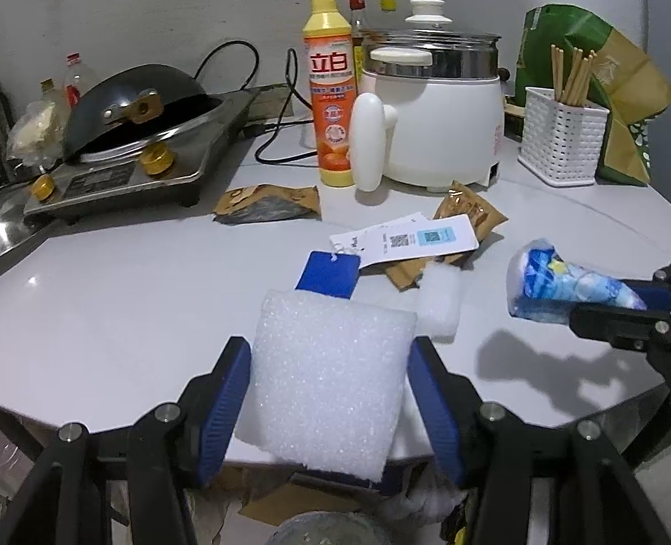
* **white foam block (x, y):** 329,378
* **pixel 415,234 ↔ pixel 79,333 distance:** 32.8 centimetres
